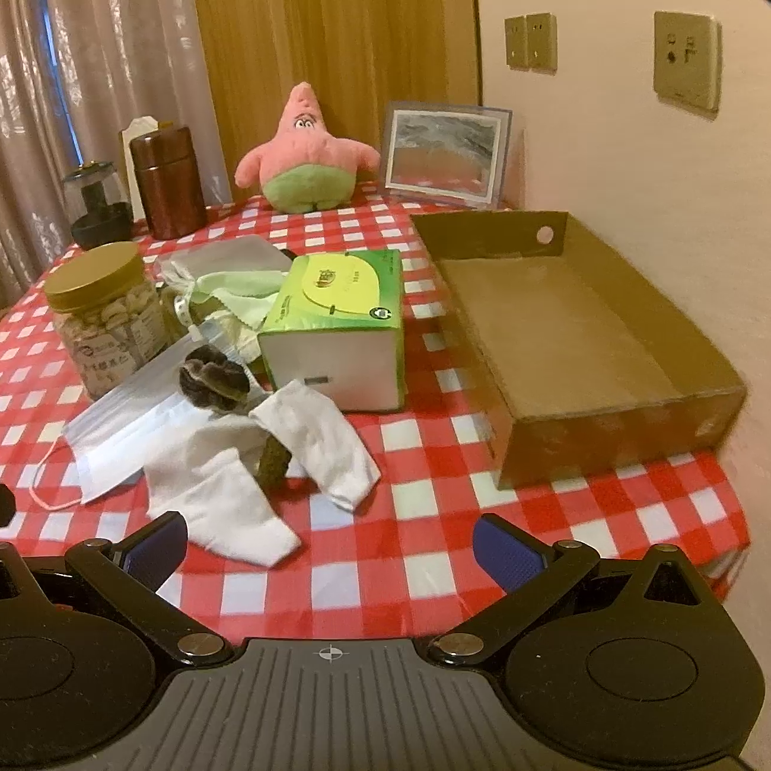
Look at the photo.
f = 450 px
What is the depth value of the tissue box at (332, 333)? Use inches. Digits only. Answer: 11.6
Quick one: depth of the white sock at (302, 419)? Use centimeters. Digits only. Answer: 29.3
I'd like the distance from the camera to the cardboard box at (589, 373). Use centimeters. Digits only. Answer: 34.4
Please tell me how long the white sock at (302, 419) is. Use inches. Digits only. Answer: 3.5
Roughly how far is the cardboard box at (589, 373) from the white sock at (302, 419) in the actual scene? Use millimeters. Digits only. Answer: 256
